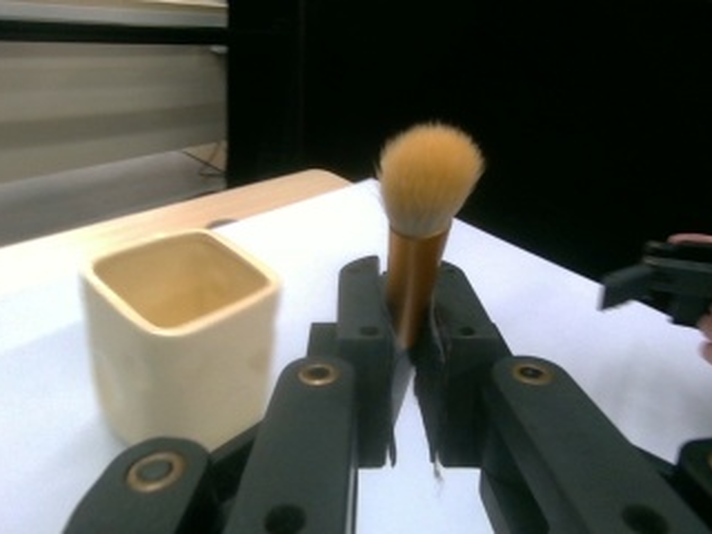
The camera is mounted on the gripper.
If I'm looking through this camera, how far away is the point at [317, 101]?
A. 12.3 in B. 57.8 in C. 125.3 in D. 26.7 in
B
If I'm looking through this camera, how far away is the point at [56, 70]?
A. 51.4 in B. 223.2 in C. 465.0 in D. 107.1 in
A
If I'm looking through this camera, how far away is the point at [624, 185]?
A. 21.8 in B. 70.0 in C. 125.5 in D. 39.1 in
D
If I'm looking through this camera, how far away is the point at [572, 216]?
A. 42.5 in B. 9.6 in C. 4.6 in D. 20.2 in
A
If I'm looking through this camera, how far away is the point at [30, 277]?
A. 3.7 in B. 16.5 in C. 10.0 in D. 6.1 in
B
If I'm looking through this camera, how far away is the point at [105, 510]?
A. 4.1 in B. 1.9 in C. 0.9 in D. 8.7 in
B
